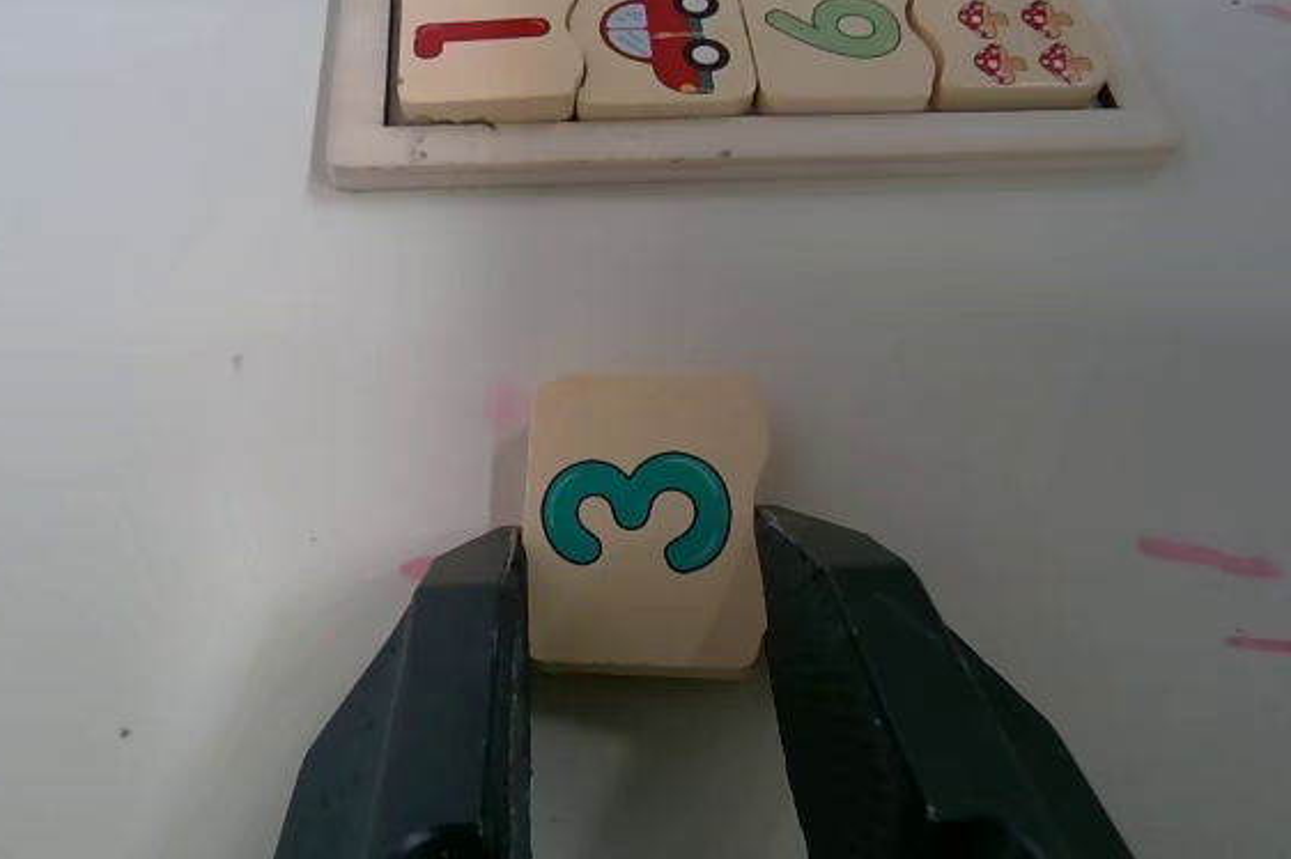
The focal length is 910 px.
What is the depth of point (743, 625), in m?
0.095
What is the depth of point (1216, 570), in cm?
11.0
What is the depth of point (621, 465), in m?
0.102
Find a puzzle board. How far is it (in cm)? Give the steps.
Pixel: (522, 42)
Edge pixels: (334, 47), (1131, 47)
Size in pixels = 1131 - 334 = 797 px
Actual size ~ 13.4 cm
Depth = focal length * actual size / size in pixels = 910 * 13.4 / 797 = 15.3 cm
